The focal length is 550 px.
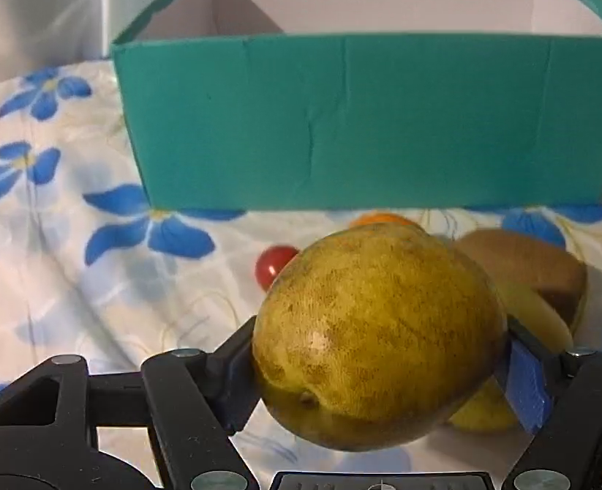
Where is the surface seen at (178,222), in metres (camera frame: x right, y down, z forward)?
(-0.074, -0.013, 0.324)

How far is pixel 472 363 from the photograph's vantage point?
108 mm

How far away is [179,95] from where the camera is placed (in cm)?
27.5

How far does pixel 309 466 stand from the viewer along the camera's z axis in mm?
200

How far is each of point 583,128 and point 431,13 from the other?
21.3cm

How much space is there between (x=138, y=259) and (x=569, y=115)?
249 mm

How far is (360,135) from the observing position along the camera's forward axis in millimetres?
281

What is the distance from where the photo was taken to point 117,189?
0.35 m

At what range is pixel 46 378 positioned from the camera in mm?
91

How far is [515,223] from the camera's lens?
0.958 ft

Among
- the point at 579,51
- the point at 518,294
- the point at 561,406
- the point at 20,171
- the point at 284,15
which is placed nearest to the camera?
the point at 561,406

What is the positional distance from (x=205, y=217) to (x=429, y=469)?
0.20 meters

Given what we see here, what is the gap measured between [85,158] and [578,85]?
0.33 m

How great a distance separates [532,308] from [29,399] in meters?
0.15

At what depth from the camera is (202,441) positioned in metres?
0.07

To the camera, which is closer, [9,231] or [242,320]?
[242,320]

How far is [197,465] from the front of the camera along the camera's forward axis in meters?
0.07

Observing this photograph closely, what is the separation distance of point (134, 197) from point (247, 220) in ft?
0.27

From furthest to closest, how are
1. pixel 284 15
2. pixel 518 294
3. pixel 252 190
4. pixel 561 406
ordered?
pixel 284 15
pixel 252 190
pixel 518 294
pixel 561 406

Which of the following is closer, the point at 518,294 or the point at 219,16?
the point at 518,294

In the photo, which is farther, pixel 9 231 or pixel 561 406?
pixel 9 231

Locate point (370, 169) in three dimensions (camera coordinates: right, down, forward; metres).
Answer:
(0.038, -0.041, 0.295)

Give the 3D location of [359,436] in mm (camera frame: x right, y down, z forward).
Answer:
(11, 39, 107)
